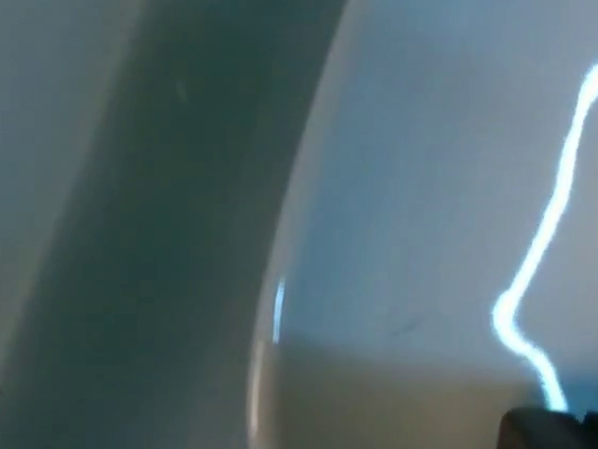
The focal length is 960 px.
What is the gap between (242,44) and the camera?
5.13 inches

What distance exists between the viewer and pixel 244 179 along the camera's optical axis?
0.13m

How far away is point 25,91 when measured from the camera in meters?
0.13

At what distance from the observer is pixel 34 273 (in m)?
0.14

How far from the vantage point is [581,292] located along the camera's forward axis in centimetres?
12.3

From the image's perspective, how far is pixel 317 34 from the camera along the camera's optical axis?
0.417ft

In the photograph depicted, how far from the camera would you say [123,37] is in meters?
0.13

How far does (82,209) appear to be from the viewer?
134 mm

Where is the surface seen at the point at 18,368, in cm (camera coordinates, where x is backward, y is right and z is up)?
(-13.7, -4.1, -2.1)

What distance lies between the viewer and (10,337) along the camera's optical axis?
136 millimetres
